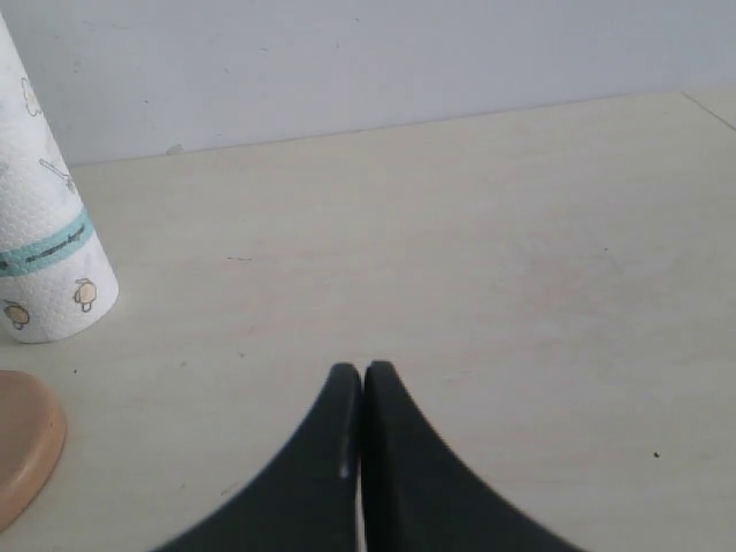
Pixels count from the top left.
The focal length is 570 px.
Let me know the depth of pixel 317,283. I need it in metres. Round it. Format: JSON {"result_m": 0.44}
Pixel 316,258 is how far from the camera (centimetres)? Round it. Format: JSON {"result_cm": 46}
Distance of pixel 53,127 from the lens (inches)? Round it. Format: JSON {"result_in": 26}
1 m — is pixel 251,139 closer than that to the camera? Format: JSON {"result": true}
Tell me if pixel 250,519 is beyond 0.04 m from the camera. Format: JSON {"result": true}
